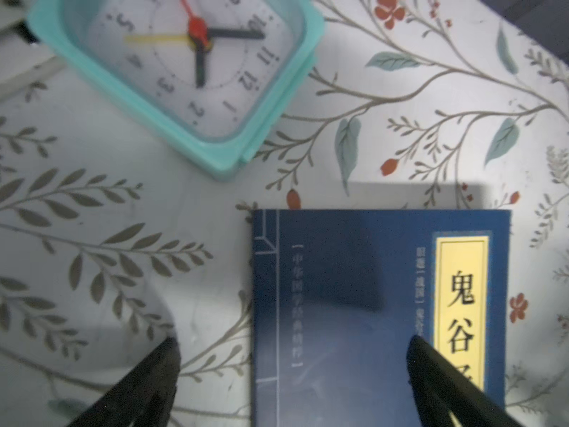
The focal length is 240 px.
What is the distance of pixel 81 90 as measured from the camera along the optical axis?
8.8cm

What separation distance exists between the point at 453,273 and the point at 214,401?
123 millimetres

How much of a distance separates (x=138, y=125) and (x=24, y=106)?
0.114 feet

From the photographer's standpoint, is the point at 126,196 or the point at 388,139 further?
the point at 388,139

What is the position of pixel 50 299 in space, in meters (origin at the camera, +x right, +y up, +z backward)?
(-0.085, -0.029, -0.089)

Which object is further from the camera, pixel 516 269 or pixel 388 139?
pixel 516 269

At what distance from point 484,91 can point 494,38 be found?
0.095 feet

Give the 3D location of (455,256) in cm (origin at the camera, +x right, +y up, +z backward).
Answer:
(8.4, -2.0, -11.5)

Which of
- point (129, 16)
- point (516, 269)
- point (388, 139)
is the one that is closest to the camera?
point (129, 16)

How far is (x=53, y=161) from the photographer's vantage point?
8.8 cm

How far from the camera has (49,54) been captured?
0.08m

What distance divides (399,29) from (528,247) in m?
0.14

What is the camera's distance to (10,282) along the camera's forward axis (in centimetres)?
8.7

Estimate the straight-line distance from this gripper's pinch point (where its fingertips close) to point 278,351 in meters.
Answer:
0.01

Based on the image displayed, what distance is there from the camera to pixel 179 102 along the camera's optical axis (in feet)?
0.23

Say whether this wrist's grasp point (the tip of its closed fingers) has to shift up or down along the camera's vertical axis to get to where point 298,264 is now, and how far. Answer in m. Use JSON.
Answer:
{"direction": "up", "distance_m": 0.030}

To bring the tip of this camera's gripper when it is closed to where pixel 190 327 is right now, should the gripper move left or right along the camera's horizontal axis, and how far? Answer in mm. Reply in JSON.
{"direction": "left", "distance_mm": 42}

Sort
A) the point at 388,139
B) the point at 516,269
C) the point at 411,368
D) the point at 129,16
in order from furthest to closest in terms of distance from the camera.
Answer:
1. the point at 516,269
2. the point at 388,139
3. the point at 411,368
4. the point at 129,16

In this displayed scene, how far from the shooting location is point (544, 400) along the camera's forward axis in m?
0.15

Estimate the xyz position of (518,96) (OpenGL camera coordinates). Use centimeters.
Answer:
(13.5, 6.3, -13.3)

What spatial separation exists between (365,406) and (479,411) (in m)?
0.06

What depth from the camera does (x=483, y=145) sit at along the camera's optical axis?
128mm

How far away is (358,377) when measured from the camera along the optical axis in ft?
0.36

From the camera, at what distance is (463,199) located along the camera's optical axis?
0.13 meters

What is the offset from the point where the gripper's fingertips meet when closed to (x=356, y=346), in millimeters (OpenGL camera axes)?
(30, -6, -12)

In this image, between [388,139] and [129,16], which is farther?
[388,139]

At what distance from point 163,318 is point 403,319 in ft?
0.35
